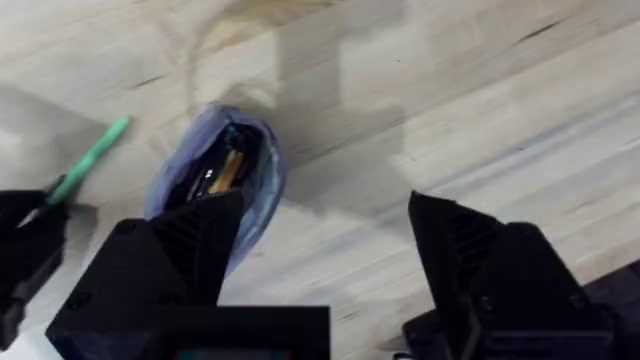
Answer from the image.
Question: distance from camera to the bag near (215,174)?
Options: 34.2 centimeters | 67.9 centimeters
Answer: 34.2 centimeters

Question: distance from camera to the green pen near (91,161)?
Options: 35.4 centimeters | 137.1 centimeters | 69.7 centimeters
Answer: 35.4 centimeters

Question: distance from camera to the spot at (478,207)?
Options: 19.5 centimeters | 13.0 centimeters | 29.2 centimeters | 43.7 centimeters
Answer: 43.7 centimeters

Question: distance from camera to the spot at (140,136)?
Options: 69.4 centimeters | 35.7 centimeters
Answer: 35.7 centimeters

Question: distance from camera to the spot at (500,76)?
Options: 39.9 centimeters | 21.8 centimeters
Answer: 39.9 centimeters

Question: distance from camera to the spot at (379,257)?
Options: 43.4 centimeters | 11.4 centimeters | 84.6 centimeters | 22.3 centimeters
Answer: 43.4 centimeters

